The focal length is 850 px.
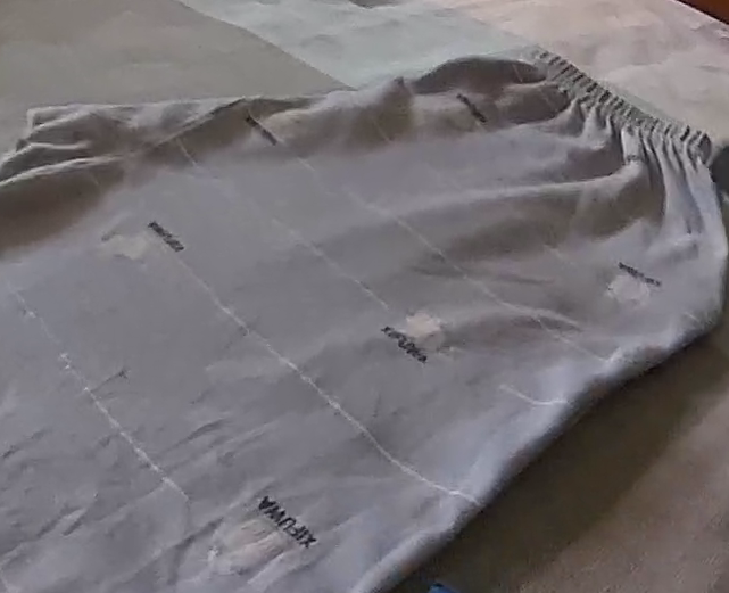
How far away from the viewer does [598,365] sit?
27.8cm

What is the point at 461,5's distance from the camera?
59.0 cm

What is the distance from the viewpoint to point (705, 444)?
0.274m

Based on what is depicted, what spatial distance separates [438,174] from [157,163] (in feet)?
0.391

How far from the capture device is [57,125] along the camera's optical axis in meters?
0.318

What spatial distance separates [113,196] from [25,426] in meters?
0.118

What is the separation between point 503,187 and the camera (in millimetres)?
364

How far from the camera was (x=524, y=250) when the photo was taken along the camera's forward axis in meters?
0.332

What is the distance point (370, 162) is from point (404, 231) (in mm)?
51

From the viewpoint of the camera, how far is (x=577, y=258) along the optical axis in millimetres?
338

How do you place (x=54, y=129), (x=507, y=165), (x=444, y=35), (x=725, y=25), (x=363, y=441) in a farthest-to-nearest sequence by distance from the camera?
1. (x=725, y=25)
2. (x=444, y=35)
3. (x=507, y=165)
4. (x=54, y=129)
5. (x=363, y=441)

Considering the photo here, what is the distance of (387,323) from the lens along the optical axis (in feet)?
0.904

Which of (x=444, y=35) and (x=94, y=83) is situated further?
(x=444, y=35)

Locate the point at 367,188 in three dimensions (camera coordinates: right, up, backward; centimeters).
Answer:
(0.2, 4.3, -34.0)

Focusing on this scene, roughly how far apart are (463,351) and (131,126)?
6.46 inches

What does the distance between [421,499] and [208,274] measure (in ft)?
0.349

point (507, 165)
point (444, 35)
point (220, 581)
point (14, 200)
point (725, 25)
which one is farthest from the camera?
point (725, 25)

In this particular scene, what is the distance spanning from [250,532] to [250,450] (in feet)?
0.089

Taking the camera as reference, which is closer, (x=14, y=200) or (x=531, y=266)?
(x=14, y=200)

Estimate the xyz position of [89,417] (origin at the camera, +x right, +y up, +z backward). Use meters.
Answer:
(-0.074, -0.032, -0.219)

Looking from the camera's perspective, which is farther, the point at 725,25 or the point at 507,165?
the point at 725,25

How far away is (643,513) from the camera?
242 millimetres

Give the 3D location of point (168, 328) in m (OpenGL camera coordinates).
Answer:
(-0.059, -0.010, -0.253)
